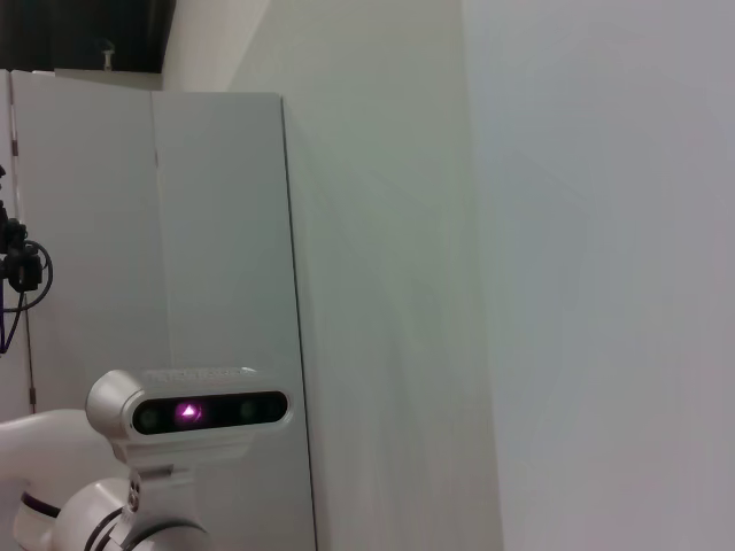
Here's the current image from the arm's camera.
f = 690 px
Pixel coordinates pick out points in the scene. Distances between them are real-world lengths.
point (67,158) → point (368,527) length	4 feet
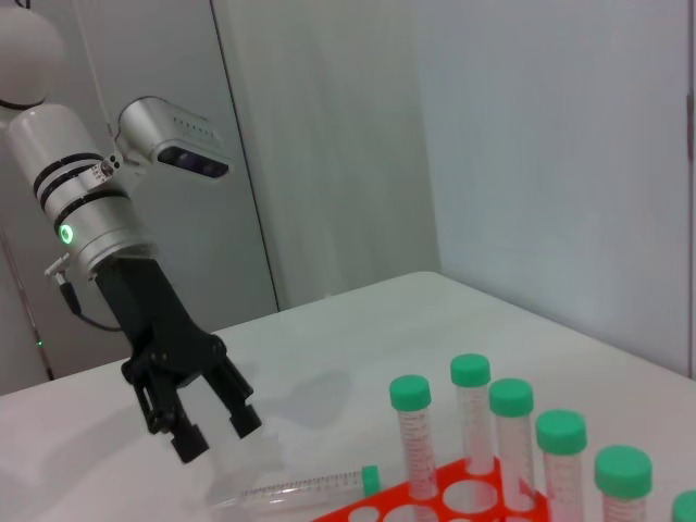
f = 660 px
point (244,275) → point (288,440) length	5 feet
